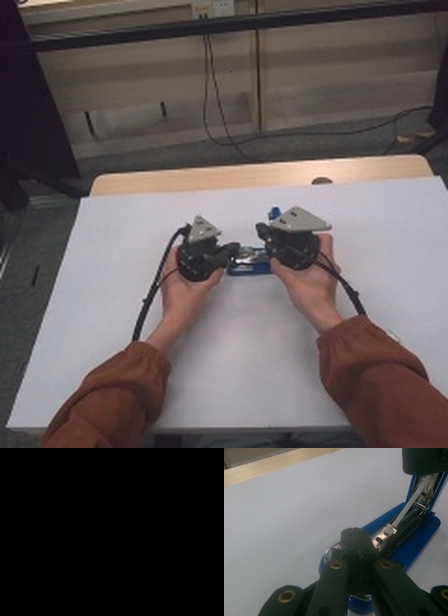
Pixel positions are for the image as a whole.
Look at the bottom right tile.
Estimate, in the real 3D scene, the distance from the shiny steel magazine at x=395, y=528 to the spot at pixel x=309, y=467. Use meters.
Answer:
0.190 m.
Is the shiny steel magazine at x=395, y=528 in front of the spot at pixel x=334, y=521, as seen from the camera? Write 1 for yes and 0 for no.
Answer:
1
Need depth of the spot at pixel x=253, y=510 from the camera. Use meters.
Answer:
0.179 m.
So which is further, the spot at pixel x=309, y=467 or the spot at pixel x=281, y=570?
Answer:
The spot at pixel x=309, y=467.
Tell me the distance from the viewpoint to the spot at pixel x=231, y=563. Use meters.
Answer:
0.134 m.
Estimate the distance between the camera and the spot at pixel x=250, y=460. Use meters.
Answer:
1.211 m.
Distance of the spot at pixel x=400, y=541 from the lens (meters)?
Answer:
0.125 m.
